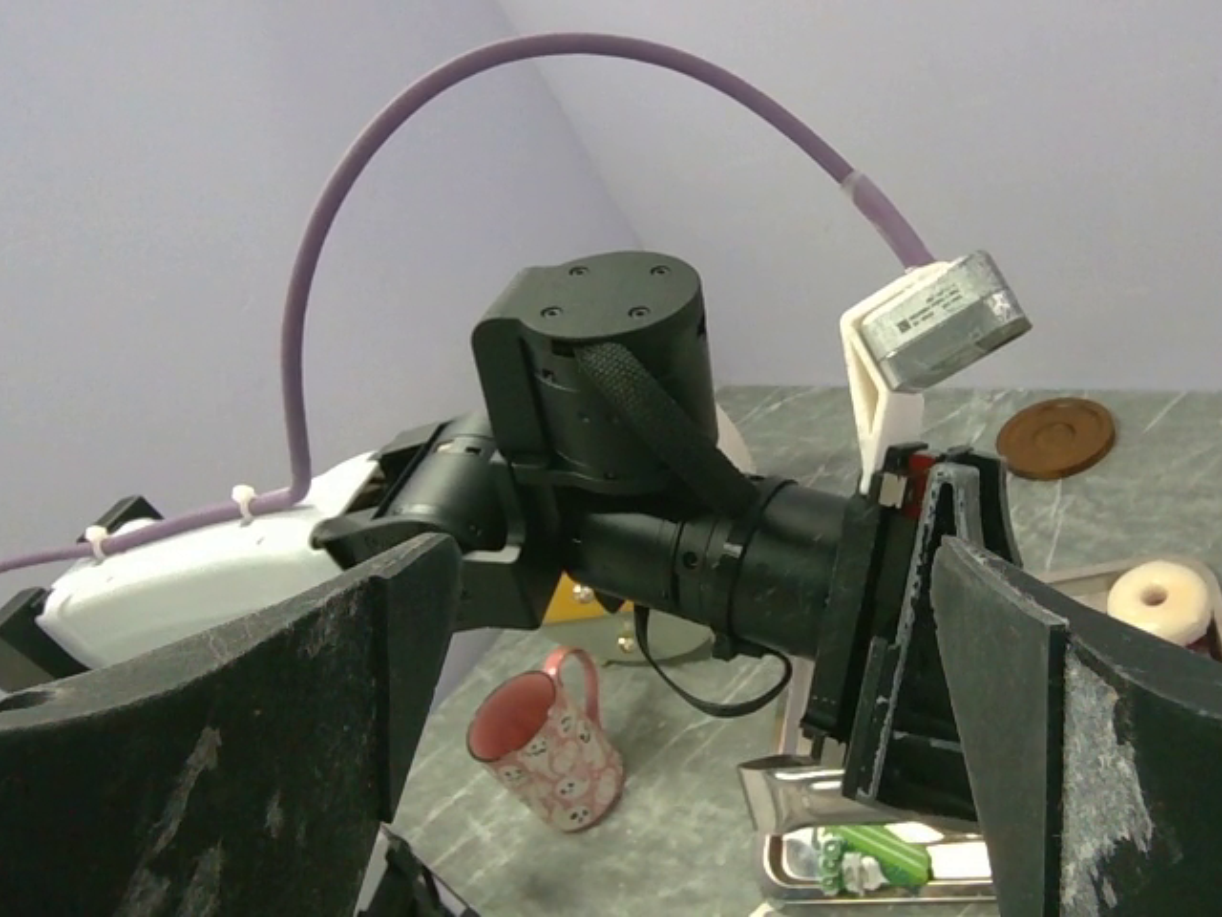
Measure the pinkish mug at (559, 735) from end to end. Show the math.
Real size ≈ 14.4 cm
Opposite edges: (504, 680), (621, 797)
Size in pixels = √((621 - 504)² + (797 - 680)²) = 165 px
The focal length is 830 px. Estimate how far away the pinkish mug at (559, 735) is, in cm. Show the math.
Depth = focal length · real size / size in pixels = 830 · 14.4 / 165 = 72.4 cm
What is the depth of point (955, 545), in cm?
13.6
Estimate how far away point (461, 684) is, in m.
0.96
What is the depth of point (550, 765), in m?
0.67
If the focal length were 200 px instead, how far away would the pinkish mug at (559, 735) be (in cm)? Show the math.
Depth = focal length · real size / size in pixels = 200 · 14.4 / 165 = 17.5 cm
